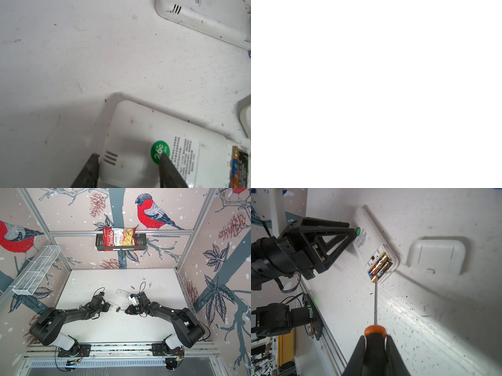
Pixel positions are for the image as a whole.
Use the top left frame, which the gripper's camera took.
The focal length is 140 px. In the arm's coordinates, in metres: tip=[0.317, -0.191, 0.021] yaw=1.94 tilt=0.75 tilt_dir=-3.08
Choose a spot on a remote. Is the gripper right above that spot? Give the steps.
Remote: pixel (129, 127)
Spot straight below the gripper: (126, 160)
Offset right in the image ≈ 0.002 m
Offset up in the image ≈ 0.021 m
Image right, in the arm's axes = (cos(yaw), sin(yaw)) = (cos(1.94), sin(1.94)) = (-0.361, 0.933)
Image up, in the arm's axes = (-sin(yaw), cos(yaw)) = (-0.933, -0.361)
Move = offset right * image right + offset up * image up = 0.002 * (-0.361, 0.933) + 0.021 * (-0.933, -0.361) = (-0.020, -0.006) m
Target = tip + move = (0.317, -0.191) + (-0.020, -0.006) = (0.297, -0.197) m
Distance to move = sqrt((-0.020)^2 + (-0.006)^2) = 0.021 m
Lined up (within 0.02 m)? 0.021 >= 0.02, so no
